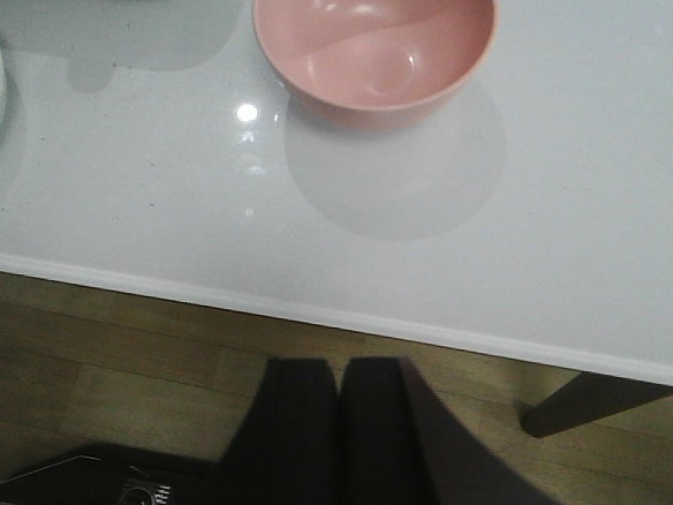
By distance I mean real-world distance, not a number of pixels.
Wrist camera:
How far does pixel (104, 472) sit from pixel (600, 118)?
roughly 88.4 centimeters

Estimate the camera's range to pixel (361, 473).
About 7.9 centimeters.

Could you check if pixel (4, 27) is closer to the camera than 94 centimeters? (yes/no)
yes

